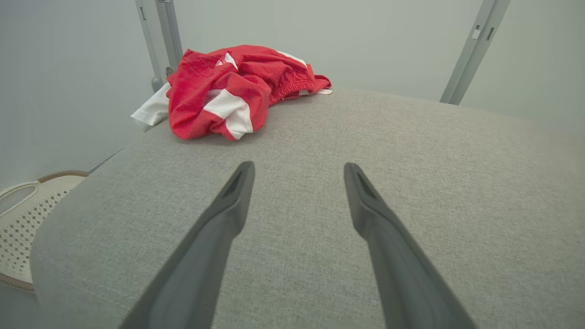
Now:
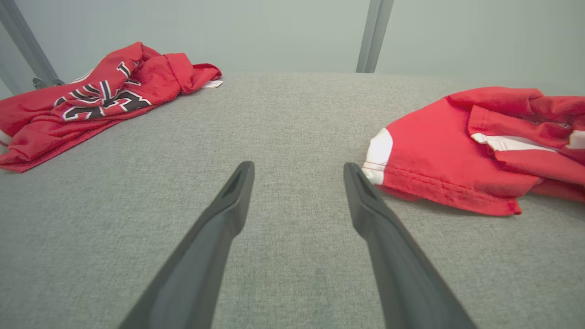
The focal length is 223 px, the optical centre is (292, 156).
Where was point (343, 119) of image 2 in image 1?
[440, 135]
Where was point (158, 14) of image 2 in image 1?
[275, 32]
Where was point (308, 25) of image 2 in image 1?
[401, 56]
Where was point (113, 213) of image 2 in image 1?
[268, 162]
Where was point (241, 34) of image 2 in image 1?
[338, 56]
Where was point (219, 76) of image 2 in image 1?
[329, 87]
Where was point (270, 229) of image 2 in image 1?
[384, 197]
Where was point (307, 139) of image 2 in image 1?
[410, 143]
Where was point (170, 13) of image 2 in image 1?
[284, 33]
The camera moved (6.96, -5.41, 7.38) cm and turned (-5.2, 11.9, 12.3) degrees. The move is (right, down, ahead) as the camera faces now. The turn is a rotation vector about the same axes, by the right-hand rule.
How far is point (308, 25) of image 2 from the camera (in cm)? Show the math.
In image 1: (401, 56)
Lens distortion: small
Without the rotation = (401, 56) rotated by (5.2, -11.9, -12.3) degrees = (328, 22)
Parallax in x = 328 - 308 = 20 px
Pixels from centre = 328 - 292 = 36 px
Depth = (focal length * move right - pixels from centre * move ahead) / parallax = (223 * 6.96 - 36 * 7.38) / 20 = (1552.08 - 265.68) / 20 = 1286.4 / 20 = 64.3 cm
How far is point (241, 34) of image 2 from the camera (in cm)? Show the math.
In image 1: (338, 56)
Lens distortion: small
Without the rotation = (338, 56) rotated by (5.2, -11.9, -12.3) degrees = (267, 29)
Parallax in x = 267 - 241 = 26 px
Pixels from centre = 267 - 292 = -25 px
Depth = (focal length * move right - pixels from centre * move ahead) / parallax = (223 * 6.96 - (-25) * 7.38) / 26 = (1552.08 - (-184.5)) / 26 = 1736.58 / 26 = 66.8 cm
